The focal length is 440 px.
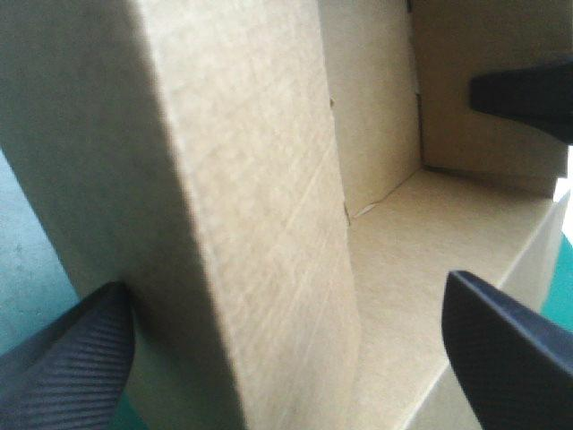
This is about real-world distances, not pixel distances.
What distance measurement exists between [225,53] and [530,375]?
84 mm

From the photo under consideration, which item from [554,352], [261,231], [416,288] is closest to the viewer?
[554,352]

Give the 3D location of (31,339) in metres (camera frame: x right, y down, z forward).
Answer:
(-0.049, 0.029, 0.088)

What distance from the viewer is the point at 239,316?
0.325 ft

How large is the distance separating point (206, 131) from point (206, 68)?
0.012m

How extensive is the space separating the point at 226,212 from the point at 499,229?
0.218 metres

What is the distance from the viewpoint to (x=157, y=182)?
0.280 feet

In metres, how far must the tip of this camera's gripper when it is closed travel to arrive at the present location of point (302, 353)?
0.021

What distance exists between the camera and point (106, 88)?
8.3 centimetres

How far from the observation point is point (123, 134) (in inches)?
3.41

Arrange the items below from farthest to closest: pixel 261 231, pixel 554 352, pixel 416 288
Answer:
pixel 416 288, pixel 261 231, pixel 554 352

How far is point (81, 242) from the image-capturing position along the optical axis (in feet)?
0.435

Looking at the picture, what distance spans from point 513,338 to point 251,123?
7.0cm

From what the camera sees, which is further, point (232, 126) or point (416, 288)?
point (416, 288)

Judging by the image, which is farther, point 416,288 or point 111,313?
point 416,288

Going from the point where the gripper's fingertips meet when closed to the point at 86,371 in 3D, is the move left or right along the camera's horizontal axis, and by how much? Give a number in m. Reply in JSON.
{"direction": "left", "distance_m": 0.043}

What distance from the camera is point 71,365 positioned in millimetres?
88

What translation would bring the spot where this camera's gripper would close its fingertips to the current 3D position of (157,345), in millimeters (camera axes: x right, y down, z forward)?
(-37, 12, 6)

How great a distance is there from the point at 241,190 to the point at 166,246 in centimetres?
2.0

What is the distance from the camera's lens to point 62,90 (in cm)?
9.7

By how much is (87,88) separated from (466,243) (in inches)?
8.89

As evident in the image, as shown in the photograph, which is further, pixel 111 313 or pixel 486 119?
pixel 486 119

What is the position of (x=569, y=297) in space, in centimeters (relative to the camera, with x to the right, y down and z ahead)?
(28.5, 10.4, 44.5)

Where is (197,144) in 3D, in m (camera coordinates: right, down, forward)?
(-0.016, -0.009, 0.083)

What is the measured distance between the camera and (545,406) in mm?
77

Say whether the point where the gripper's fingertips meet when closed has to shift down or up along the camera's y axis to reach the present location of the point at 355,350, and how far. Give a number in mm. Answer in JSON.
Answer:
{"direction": "down", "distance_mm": 37}

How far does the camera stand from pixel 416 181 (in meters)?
0.325
